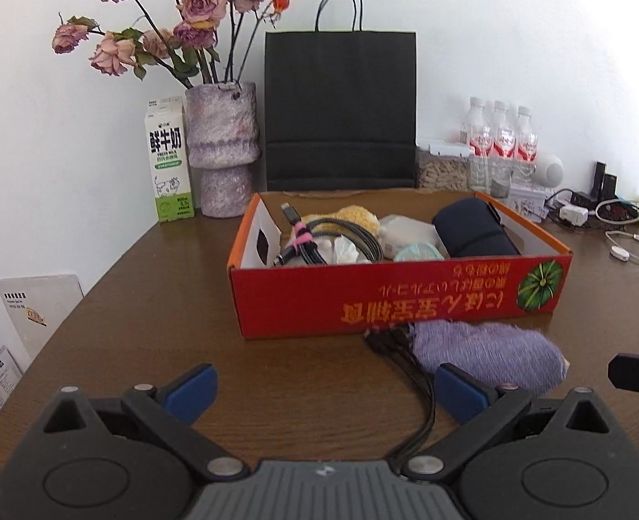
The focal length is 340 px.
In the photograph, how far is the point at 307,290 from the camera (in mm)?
265

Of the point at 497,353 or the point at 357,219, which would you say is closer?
the point at 497,353

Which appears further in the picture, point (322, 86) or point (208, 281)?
point (322, 86)

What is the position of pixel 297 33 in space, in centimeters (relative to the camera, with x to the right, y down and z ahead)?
(-3.8, -37.7, 47.8)

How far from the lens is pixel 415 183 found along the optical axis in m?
0.59

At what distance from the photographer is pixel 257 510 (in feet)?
0.14

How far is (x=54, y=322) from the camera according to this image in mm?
816

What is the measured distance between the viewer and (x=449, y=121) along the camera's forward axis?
2.074 ft

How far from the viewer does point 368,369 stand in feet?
0.83

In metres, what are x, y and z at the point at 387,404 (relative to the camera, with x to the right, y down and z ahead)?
(0.047, 0.099, 0.218)

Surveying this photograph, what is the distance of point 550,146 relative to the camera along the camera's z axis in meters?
0.64

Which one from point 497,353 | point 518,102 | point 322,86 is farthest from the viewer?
point 518,102

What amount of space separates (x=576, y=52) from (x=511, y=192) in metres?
0.47

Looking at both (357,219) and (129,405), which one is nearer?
(129,405)

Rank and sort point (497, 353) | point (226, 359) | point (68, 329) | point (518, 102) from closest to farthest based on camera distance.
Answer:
point (497, 353) < point (226, 359) < point (68, 329) < point (518, 102)

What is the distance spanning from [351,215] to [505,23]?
0.61 m

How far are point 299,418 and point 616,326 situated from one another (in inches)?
13.92

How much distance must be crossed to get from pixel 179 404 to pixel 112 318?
28.3 cm

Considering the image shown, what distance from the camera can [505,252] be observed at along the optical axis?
1.013ft

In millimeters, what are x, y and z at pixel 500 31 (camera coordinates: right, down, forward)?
(381, -499, 537)

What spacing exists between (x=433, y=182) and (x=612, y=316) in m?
0.38

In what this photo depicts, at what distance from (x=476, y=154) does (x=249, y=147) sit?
42.8 cm

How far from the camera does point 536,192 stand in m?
0.55
